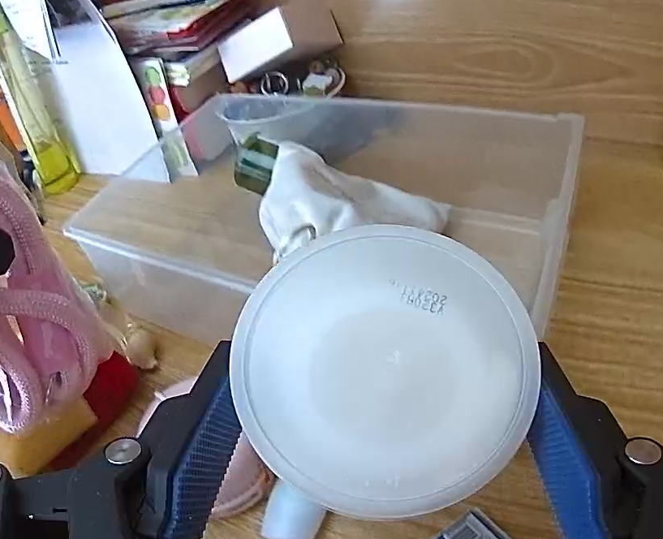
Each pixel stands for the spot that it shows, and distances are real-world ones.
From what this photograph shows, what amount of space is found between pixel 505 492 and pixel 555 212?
12.0 cm

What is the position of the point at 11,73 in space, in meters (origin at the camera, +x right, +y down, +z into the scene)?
(-0.299, -0.170, 0.367)

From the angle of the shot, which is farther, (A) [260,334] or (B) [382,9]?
(B) [382,9]

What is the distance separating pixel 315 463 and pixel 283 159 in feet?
0.710

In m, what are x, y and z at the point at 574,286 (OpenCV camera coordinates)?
(0.134, 0.012, 0.256)

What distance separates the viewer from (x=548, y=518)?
17.4cm

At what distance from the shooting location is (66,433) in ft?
0.721

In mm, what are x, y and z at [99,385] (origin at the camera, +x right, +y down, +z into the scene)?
(-126, 64, 246)

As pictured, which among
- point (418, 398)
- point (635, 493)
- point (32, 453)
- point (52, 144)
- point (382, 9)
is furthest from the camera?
point (52, 144)

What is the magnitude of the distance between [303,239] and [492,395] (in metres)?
0.154

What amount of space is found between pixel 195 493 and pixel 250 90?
0.349m

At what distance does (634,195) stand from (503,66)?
5.55 inches

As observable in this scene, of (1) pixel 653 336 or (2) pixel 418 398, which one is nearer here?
(2) pixel 418 398

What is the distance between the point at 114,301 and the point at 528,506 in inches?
10.98

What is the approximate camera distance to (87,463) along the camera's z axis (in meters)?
0.074

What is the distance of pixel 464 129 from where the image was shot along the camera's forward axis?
0.274 metres

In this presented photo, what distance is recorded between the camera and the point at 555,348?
23.2 centimetres

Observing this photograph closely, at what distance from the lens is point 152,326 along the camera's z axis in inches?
11.74

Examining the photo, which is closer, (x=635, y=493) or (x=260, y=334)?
(x=635, y=493)

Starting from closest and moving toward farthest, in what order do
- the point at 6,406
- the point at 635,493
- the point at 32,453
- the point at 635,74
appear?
the point at 635,493
the point at 6,406
the point at 32,453
the point at 635,74

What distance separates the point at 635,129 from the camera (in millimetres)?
328

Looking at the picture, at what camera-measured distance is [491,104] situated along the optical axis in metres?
0.373

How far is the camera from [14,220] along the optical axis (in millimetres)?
154
